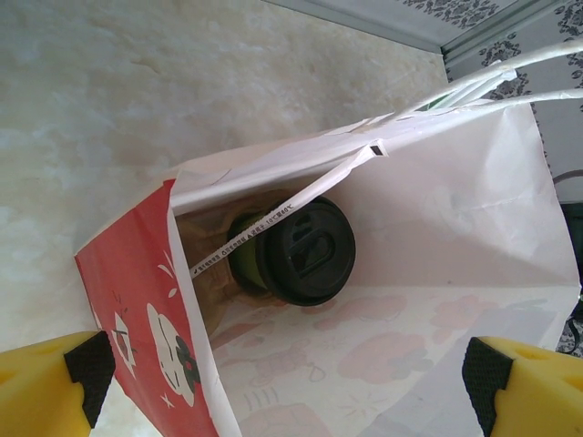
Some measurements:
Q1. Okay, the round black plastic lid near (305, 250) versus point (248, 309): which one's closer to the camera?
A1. The round black plastic lid near (305, 250).

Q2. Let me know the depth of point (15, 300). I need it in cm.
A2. About 26.3 cm.

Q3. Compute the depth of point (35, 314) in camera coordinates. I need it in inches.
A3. About 10.6 in.

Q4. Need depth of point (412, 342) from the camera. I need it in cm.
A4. About 21.8 cm.

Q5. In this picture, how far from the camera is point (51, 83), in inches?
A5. About 11.9 in.

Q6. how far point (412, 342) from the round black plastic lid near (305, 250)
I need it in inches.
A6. About 3.7 in.

